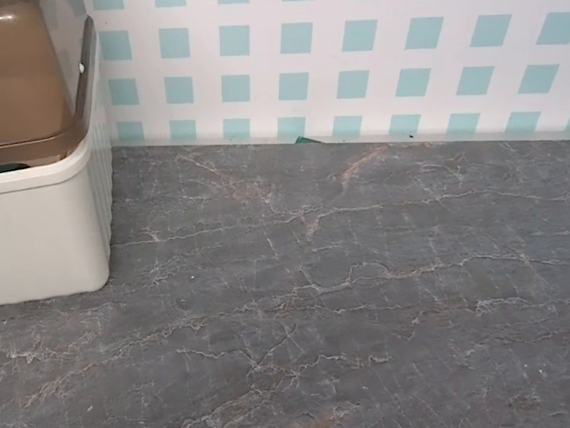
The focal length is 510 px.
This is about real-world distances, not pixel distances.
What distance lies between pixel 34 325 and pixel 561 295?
40.5 centimetres

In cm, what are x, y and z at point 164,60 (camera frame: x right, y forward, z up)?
(-12.7, 51.6, 14.9)

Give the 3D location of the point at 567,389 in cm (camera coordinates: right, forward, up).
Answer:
(18.0, 38.0, -10.8)

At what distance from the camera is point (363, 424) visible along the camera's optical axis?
0.349 metres

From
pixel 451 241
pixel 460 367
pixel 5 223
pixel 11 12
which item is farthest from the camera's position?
pixel 451 241

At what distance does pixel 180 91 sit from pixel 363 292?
0.277 meters

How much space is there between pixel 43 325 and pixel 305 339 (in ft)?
0.665

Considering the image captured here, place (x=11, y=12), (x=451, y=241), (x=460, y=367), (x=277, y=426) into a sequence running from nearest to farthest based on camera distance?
(x=11, y=12), (x=277, y=426), (x=460, y=367), (x=451, y=241)

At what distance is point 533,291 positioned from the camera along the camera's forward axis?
434mm

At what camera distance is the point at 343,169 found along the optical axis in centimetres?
52.2

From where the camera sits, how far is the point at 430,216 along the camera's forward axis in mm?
484

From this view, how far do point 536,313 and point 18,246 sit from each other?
1.246 feet

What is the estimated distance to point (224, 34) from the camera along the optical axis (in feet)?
1.655

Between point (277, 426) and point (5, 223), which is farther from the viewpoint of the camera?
point (277, 426)

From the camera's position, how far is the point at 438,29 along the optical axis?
525 mm

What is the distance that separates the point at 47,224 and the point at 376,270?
0.259 m

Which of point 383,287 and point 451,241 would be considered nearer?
point 383,287

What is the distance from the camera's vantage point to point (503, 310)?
1.374 feet

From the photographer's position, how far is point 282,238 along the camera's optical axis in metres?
0.454

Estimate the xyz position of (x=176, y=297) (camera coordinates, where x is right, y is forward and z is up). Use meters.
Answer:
(-0.090, 0.404, -0.062)

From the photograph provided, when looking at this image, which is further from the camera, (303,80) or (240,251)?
(303,80)

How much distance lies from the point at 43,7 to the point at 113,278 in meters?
0.216

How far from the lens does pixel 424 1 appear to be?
504 millimetres
